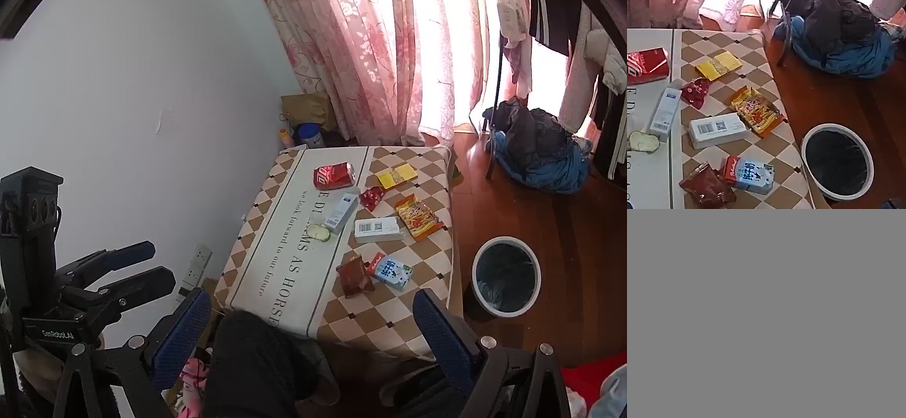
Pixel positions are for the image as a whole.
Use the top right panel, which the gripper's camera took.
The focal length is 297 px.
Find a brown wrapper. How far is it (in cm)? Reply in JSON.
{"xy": [706, 188], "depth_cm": 49.1}
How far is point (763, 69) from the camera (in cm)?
71.3
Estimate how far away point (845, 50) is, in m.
1.295
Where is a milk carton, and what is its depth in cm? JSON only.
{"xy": [751, 173], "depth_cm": 51.6}
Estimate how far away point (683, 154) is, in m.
0.534
